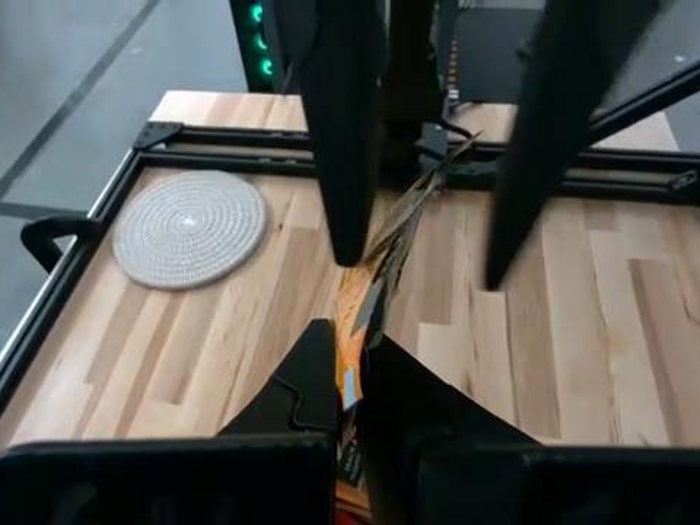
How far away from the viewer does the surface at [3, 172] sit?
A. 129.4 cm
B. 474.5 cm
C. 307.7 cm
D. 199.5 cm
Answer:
D
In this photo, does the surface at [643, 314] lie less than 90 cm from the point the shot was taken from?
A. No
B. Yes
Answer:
B
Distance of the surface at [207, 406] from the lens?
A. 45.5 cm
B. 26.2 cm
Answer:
A
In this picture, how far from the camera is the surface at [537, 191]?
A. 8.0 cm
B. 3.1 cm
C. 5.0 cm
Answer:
A
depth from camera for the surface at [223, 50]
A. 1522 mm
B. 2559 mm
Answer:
B
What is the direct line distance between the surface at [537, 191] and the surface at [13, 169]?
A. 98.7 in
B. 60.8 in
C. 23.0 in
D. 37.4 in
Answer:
A
